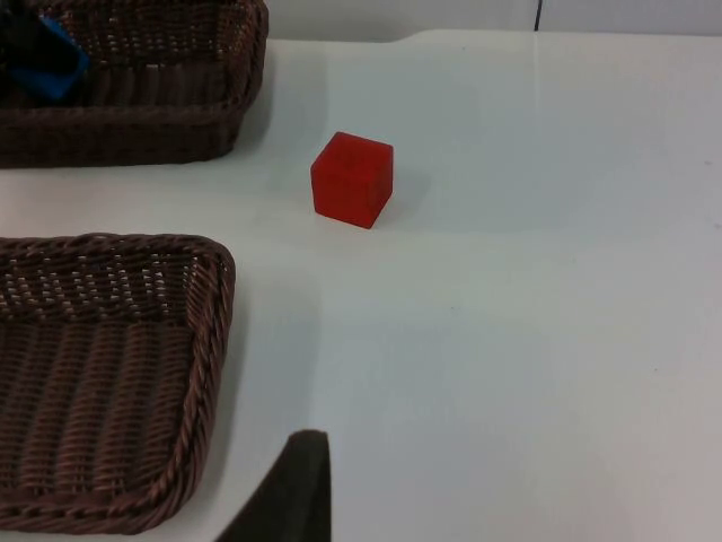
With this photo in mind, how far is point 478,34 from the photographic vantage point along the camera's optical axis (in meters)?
0.717

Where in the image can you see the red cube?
(353,177)

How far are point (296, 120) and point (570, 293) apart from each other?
0.299 m

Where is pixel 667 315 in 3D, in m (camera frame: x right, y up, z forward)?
(0.210, -0.017, 0.475)

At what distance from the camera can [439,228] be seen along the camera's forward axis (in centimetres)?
53.8

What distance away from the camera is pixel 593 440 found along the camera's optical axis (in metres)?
0.416

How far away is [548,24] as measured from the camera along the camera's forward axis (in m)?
0.708

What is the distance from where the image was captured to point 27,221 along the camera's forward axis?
1.839ft

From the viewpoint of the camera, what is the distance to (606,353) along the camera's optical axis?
1.496 feet

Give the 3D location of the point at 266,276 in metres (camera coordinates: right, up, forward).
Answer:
(-0.069, 0.011, 0.513)

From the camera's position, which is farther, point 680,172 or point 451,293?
point 680,172

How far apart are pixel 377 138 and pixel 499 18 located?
0.698 ft

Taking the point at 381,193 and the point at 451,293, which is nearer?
the point at 451,293

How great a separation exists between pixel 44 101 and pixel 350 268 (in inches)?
13.27

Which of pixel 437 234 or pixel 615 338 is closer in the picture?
pixel 615 338

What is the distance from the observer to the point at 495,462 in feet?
1.342

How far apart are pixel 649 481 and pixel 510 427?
82 millimetres

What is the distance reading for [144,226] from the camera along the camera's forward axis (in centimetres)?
55.2
